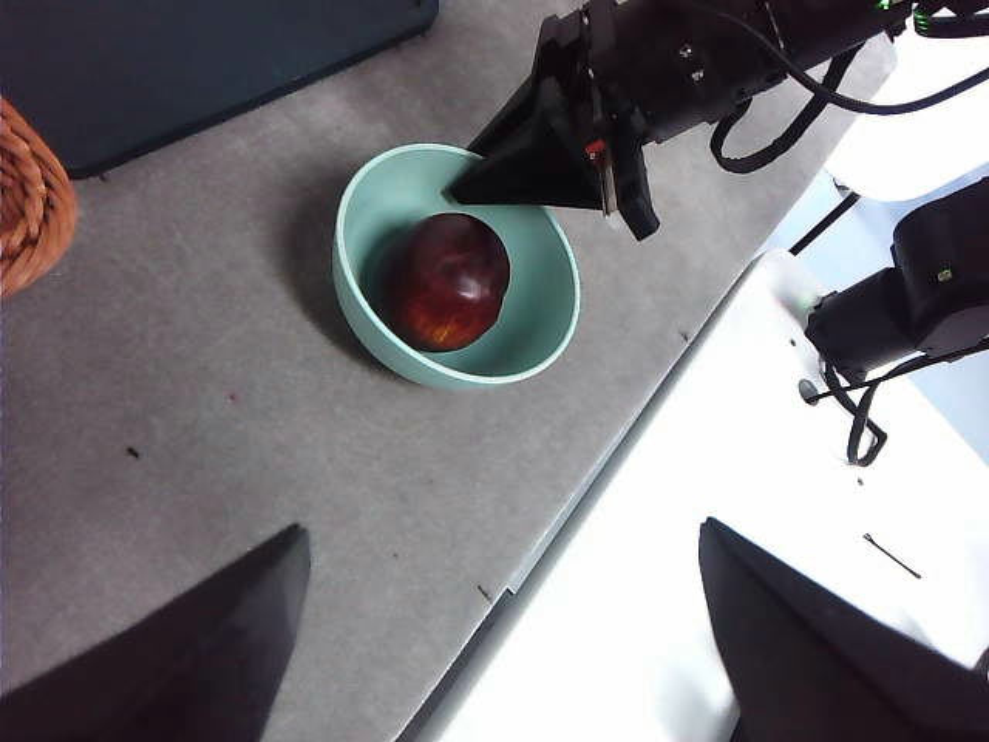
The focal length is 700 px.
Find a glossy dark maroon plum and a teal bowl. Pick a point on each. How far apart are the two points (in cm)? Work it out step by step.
Glossy dark maroon plum: at (448, 271), depth ~ 30.6 cm
Teal bowl: at (399, 189), depth ~ 33.8 cm
Offset in the image plane ~ 5.1 cm
Depth offset = 33.8 - 30.6 = 3.2 cm
Distance = sqrt(offset in the image plane**2 + depth offset**2) = sqrt(5.1**2 + 3.2**2) = 6.0 cm
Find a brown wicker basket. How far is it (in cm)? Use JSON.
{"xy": [36, 189], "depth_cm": 22.6}
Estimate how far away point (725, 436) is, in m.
0.438
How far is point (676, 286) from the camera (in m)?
0.467
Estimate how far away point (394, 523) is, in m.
0.313
